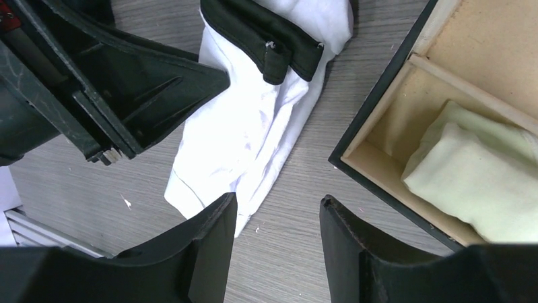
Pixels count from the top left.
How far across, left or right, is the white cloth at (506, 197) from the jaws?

right 9.9 cm

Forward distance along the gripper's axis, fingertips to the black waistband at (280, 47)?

7.3 cm

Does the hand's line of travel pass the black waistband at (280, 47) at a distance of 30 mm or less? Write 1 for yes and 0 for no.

0

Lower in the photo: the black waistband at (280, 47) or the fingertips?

the fingertips

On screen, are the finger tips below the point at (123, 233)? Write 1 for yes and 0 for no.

0

